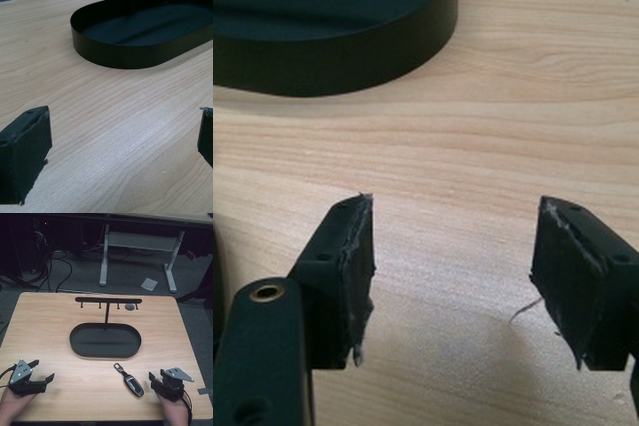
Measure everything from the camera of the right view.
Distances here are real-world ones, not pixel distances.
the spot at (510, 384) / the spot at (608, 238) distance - 57 millimeters.
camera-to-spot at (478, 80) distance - 187 millimeters.
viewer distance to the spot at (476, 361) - 115 millimeters.
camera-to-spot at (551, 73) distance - 189 millimeters.
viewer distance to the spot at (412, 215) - 144 millimeters.
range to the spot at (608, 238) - 77 millimeters.
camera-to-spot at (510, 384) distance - 111 millimeters.
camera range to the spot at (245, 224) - 144 millimeters.
